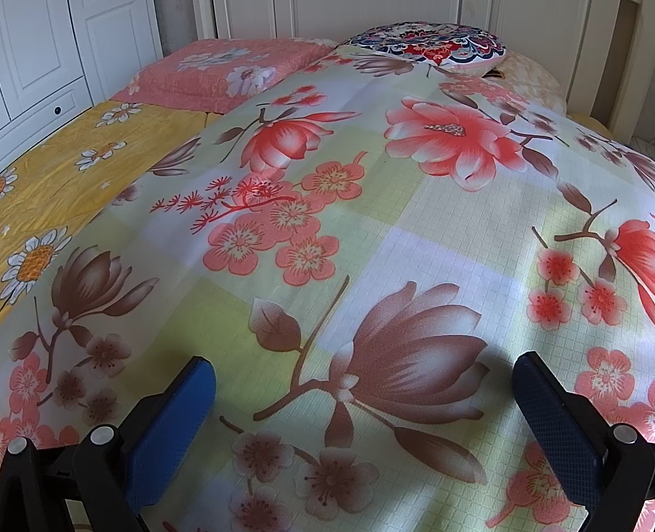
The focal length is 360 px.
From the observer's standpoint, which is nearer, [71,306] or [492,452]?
[492,452]

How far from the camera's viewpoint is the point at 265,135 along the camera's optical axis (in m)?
0.193

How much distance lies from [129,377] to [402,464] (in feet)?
0.298

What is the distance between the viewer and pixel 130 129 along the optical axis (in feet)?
2.500

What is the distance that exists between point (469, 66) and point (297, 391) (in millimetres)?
616

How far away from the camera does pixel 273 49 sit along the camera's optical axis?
0.869 meters

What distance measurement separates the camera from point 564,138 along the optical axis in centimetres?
17.4

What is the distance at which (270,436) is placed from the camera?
0.090 m

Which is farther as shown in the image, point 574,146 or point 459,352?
point 574,146

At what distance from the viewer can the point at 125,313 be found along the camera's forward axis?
122mm

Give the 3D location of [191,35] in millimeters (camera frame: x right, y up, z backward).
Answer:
(-654, 1042, -1295)

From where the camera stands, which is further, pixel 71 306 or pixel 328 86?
pixel 328 86

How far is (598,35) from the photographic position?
0.514 metres

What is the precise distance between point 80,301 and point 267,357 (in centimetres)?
9.5

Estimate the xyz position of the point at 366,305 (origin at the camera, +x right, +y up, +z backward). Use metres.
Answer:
(0.012, -0.013, -0.112)

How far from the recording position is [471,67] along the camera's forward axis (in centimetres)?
51.4

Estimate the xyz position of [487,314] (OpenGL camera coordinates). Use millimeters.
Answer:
(51, -16, -105)

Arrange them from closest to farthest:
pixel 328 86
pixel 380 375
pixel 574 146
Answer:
1. pixel 380 375
2. pixel 574 146
3. pixel 328 86

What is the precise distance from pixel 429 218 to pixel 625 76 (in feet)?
2.914

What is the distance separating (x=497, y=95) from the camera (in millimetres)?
206

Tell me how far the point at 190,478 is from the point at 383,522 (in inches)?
2.11

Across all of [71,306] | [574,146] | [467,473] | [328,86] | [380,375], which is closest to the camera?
[467,473]

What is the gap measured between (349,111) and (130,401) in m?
0.181
